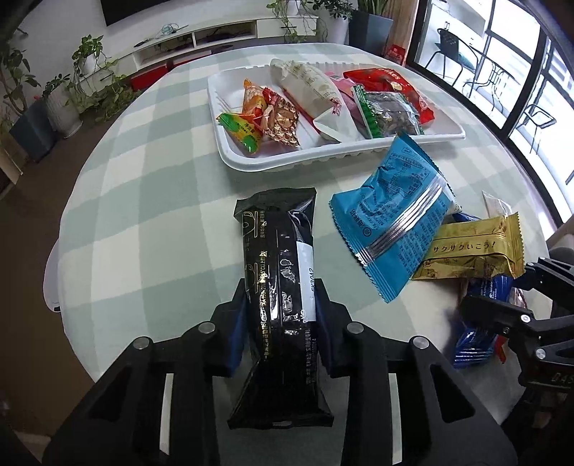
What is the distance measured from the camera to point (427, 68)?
165.4cm

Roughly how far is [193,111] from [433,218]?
0.875 ft

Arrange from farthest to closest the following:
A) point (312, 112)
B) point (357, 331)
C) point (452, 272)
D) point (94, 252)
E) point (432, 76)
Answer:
point (432, 76) → point (312, 112) → point (94, 252) → point (452, 272) → point (357, 331)

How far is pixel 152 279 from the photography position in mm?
128

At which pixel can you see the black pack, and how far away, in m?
(280,272), 0.098 m

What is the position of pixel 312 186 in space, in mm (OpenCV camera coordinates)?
(25, -33, 164)

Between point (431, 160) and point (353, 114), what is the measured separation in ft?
0.331

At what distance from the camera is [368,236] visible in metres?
0.128

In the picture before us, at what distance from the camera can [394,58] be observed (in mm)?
1434

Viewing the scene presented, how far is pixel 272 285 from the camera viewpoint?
9.5 cm

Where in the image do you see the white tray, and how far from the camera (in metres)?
(311,152), 0.143 metres

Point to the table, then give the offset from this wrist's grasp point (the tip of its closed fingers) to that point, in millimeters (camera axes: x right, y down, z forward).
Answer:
(143, 215), offset (-109, -46, 22)

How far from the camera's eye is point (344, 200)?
5.67 inches

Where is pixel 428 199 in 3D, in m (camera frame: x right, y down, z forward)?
(0.094, -0.019, 0.116)

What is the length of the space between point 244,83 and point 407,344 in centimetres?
27.0

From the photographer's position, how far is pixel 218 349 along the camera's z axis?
70 millimetres

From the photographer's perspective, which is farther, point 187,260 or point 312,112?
point 312,112

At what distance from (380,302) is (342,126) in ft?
0.441

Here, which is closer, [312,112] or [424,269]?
[424,269]

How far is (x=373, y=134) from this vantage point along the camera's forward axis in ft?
0.581
